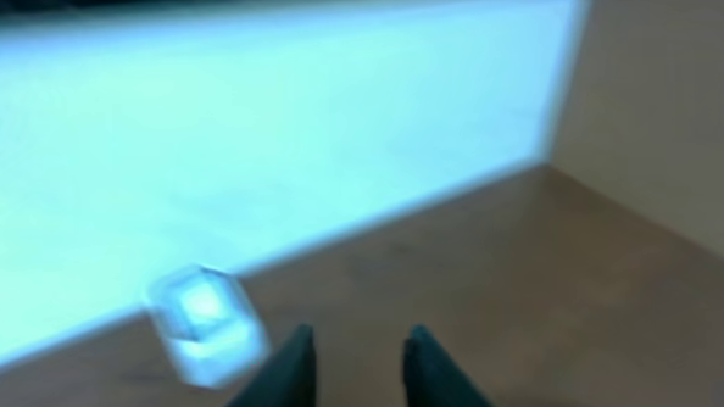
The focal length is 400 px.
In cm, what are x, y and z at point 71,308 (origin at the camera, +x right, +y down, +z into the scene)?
(-38.8, 14.1, 51.7)

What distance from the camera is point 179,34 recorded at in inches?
16.66

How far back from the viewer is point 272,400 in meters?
0.062

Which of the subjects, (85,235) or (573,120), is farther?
(573,120)

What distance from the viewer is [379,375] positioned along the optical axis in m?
0.494

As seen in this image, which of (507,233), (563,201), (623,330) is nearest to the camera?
(623,330)

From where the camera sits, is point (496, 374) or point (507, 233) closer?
point (496, 374)

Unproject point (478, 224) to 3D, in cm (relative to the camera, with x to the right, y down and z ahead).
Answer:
(21.6, 4.0, 73.8)

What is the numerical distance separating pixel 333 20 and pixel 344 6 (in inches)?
0.93

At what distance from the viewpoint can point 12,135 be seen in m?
0.390

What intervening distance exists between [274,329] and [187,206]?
20.6 cm

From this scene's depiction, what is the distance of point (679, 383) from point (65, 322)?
2.636 feet

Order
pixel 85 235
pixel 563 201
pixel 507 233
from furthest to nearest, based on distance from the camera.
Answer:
pixel 563 201 > pixel 507 233 > pixel 85 235

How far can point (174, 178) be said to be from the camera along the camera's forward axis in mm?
500

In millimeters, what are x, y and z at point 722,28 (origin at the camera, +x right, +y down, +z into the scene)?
(530, -258, 587)

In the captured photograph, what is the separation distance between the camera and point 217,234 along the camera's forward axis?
0.577 metres

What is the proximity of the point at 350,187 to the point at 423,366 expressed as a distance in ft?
1.971

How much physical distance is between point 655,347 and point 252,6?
26.88 inches

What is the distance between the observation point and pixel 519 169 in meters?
0.899

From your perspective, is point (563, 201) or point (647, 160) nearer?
point (647, 160)

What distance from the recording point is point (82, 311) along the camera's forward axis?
0.526 m

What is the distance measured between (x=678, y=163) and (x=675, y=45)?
0.198 metres

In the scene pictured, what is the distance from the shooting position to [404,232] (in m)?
0.715
